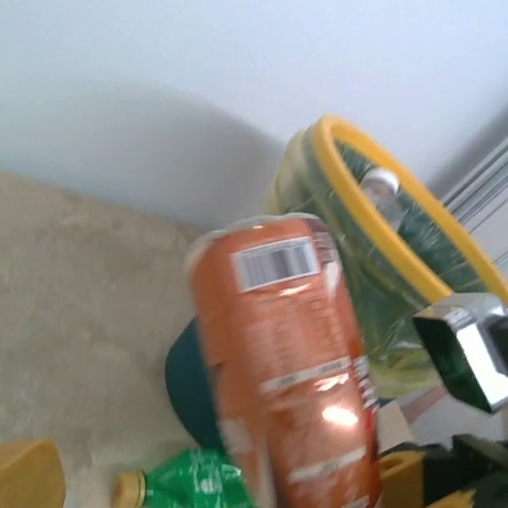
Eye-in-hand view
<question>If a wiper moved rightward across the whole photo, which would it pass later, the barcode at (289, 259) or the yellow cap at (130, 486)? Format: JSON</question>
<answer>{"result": "the barcode"}</answer>
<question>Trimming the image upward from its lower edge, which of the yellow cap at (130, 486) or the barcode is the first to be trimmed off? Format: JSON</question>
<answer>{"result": "the yellow cap"}</answer>
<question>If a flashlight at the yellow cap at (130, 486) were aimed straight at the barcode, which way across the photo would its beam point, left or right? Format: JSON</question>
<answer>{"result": "right"}</answer>
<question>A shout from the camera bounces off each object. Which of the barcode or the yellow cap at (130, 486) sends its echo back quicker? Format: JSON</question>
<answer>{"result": "the barcode"}</answer>
